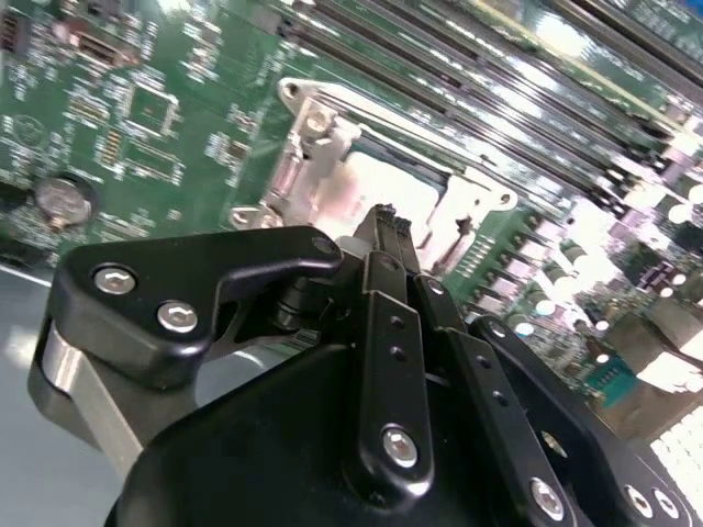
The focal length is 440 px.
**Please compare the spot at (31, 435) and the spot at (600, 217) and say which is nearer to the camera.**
the spot at (600, 217)

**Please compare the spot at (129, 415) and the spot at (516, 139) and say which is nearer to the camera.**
the spot at (129, 415)

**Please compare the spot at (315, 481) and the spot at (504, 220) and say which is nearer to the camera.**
the spot at (315, 481)

